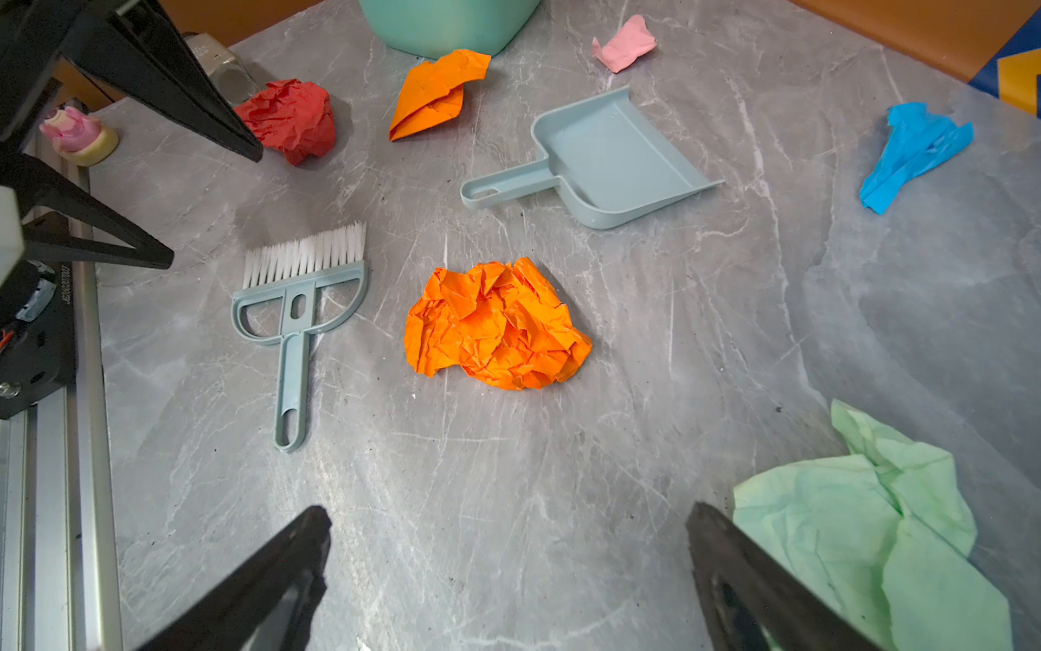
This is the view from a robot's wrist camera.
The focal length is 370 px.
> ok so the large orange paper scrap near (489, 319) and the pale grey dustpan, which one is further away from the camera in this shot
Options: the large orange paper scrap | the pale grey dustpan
the pale grey dustpan
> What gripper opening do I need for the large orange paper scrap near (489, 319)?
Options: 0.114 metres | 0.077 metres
0.114 metres
